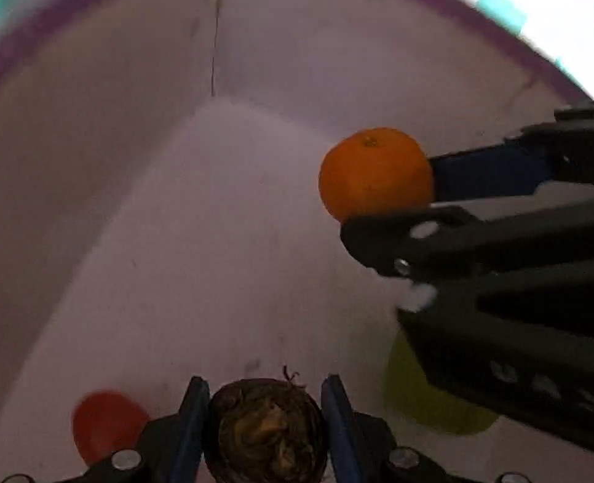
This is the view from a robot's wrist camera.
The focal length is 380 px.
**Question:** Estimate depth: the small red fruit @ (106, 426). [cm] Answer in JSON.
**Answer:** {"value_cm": 11.9}

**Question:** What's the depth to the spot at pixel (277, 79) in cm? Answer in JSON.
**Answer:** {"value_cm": 19.2}

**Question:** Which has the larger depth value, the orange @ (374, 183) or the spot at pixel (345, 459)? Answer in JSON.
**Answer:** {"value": "orange @ (374, 183)"}

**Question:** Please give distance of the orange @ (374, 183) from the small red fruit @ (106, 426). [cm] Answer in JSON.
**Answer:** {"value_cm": 12.9}

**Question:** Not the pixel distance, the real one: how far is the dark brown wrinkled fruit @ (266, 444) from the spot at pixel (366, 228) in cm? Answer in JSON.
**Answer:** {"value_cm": 6.3}

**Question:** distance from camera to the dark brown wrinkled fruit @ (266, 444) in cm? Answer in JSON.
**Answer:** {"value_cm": 8.4}

